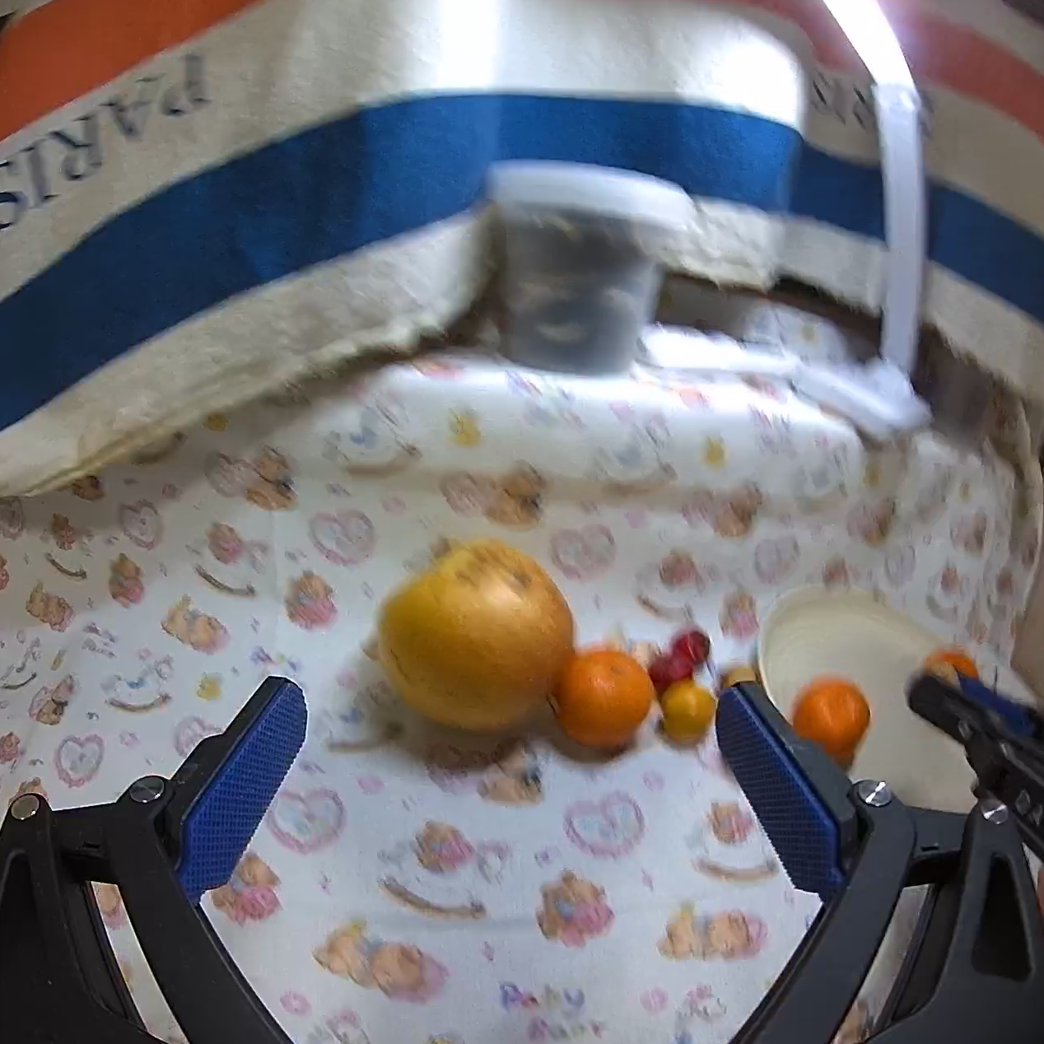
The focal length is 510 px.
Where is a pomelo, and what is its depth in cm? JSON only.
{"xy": [477, 633], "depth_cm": 19.2}
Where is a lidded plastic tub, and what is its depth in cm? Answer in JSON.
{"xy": [576, 269], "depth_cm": 21.6}
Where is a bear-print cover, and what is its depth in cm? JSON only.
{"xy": [428, 854], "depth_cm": 17.7}
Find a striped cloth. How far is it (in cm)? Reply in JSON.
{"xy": [181, 195], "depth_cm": 14.0}
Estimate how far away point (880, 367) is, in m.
0.301
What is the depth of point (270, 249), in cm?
16.4
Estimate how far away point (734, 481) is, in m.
0.265
